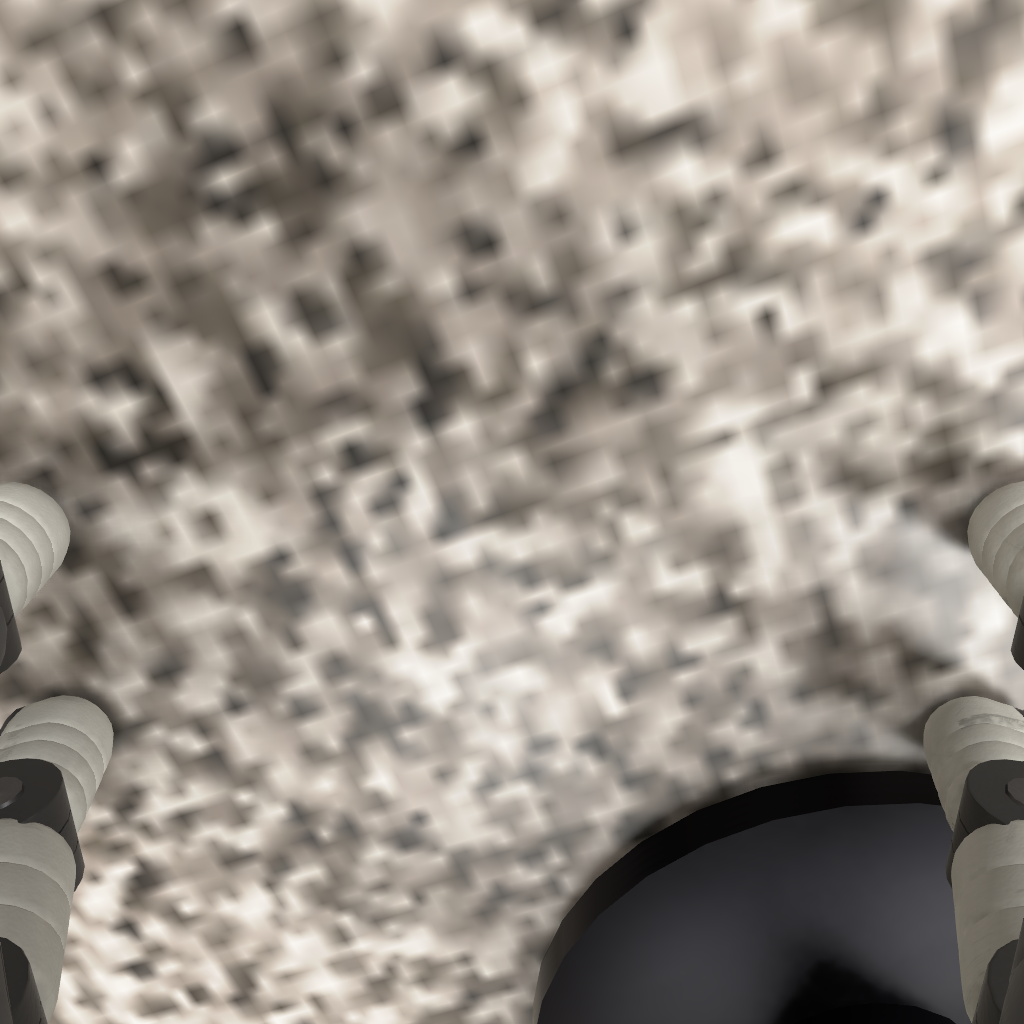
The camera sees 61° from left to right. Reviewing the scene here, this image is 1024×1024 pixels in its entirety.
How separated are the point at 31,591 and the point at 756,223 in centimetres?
10.8

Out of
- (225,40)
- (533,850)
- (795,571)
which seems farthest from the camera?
(533,850)

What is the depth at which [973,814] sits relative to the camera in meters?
0.115

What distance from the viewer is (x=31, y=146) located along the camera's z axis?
0.112m

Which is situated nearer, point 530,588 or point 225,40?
point 225,40

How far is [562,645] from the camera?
139mm

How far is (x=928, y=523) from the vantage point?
0.130 meters

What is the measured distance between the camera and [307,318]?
120 mm

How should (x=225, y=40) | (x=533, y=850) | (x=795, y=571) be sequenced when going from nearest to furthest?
(x=225, y=40) < (x=795, y=571) < (x=533, y=850)

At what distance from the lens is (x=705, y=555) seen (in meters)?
0.133

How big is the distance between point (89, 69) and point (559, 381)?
71mm

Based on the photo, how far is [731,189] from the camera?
11.3 cm

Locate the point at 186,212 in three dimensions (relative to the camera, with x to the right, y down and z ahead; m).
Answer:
(-0.043, -0.040, 0.115)

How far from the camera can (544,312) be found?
4.68 inches

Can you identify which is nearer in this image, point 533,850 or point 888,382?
point 888,382

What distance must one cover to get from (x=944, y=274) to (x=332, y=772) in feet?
0.401

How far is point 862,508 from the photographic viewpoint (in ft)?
0.424

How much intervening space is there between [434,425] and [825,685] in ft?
0.250

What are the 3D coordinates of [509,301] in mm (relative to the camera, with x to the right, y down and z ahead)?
(0, -29, 118)

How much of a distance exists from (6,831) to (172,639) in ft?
0.121

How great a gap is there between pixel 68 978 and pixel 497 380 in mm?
146

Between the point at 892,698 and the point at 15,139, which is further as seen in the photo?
the point at 892,698

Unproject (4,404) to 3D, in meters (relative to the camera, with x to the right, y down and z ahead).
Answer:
(-0.073, -0.016, 0.125)
